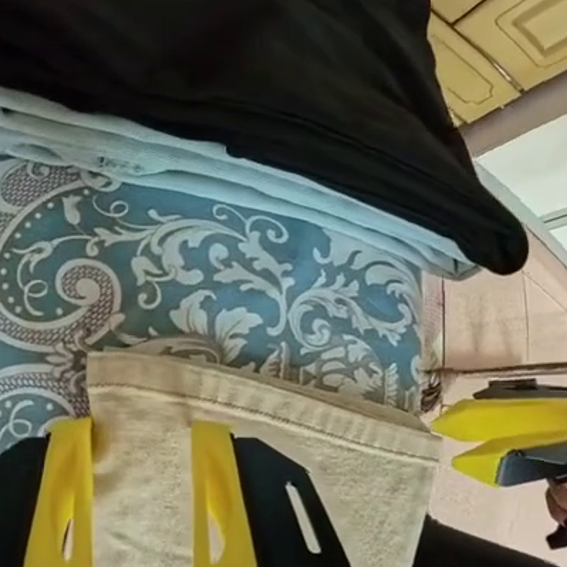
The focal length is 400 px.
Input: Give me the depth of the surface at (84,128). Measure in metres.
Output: 0.179 m
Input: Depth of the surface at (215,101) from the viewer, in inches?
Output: 6.8 in
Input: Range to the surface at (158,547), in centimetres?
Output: 16.1 cm
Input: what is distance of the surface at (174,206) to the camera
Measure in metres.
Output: 0.238 m
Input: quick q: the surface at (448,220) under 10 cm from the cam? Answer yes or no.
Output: no
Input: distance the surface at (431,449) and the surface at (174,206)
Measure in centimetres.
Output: 23.5 cm
